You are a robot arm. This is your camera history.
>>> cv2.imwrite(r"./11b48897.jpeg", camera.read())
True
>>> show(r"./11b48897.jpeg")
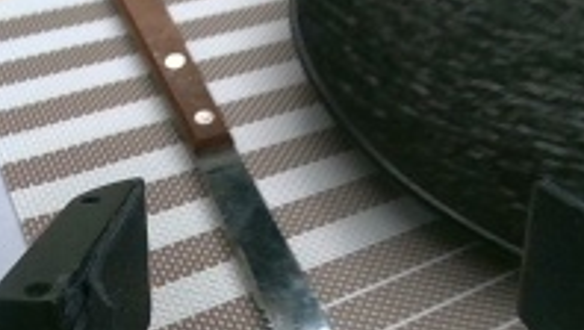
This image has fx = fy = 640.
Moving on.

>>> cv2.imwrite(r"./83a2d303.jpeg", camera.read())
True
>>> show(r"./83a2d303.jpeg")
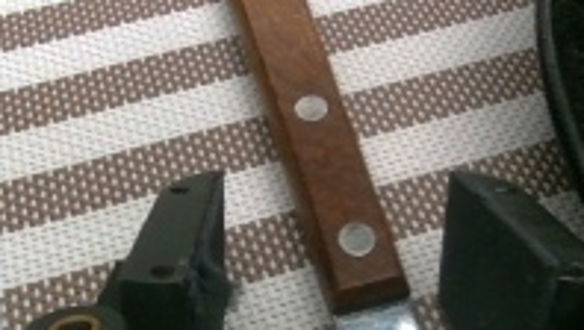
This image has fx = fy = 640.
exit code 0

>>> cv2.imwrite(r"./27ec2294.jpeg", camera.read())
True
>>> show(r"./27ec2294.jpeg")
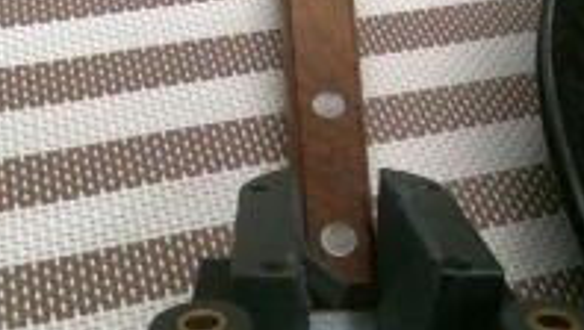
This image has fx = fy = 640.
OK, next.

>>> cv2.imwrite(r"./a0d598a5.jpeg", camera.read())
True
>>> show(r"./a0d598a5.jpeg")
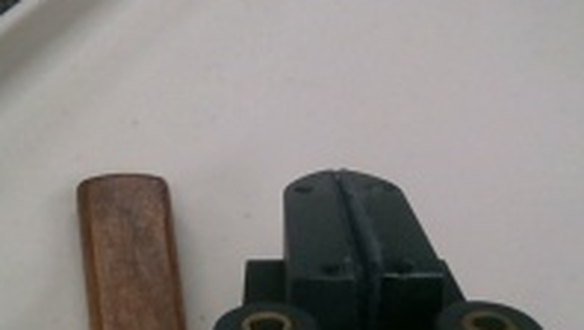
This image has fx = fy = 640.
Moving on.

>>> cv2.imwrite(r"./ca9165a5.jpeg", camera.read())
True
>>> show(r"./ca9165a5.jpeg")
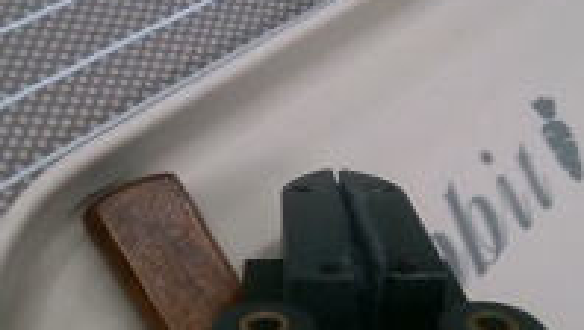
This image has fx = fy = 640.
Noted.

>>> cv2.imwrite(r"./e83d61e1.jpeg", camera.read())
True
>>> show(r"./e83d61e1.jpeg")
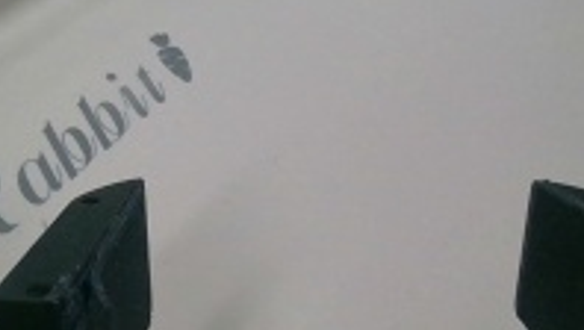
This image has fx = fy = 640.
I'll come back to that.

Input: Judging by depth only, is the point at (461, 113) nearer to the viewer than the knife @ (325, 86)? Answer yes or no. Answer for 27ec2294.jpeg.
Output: No.
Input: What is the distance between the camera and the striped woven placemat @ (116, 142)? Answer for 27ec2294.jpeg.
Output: 12.3 cm.
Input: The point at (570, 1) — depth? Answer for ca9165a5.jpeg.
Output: 16.7 cm.
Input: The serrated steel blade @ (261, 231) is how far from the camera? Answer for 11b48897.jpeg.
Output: 18.1 cm.
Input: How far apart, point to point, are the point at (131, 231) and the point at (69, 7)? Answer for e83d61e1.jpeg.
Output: 12.9 cm.
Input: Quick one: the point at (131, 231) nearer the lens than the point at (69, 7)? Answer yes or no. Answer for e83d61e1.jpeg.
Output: Yes.
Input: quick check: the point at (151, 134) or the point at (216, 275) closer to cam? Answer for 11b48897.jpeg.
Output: The point at (216, 275).
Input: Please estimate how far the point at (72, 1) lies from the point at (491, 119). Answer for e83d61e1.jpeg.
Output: 14.9 cm.
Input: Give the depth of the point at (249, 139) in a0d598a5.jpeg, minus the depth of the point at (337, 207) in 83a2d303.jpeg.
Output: 3.0 cm.
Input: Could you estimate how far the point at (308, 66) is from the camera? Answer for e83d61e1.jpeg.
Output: 22.1 cm.
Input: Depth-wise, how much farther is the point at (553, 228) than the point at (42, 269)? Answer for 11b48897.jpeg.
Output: 2.3 cm.
